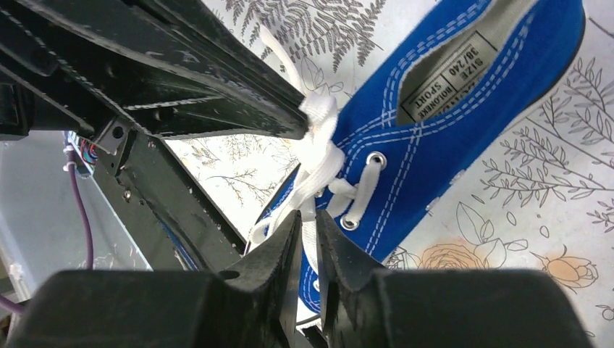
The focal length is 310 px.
Query: I want the one farther from the camera, point x=453, y=97 or point x=573, y=22.
A: point x=573, y=22 B: point x=453, y=97
Result: B: point x=453, y=97
Query: What is the depth separation between point x=213, y=84 and point x=442, y=90, the farther of the two?
A: 21 millimeters B: 43 millimeters C: 10 millimeters
Result: B: 43 millimeters
Query: Please report the distance between the lens and point x=415, y=159.
A: 93 millimeters B: 137 millimeters
Result: B: 137 millimeters
Query: So is point x=570, y=125 further from the camera than 200 millimeters, would you say?
A: Yes B: No
Result: B: No
Query: I want to know how far point x=300, y=122 is from the camera.
A: 131 millimeters B: 75 millimeters
Result: A: 131 millimeters
Query: distance from point x=570, y=125 to point x=213, y=84?
A: 165 millimeters B: 53 millimeters C: 93 millimeters D: 30 millimeters
Result: A: 165 millimeters
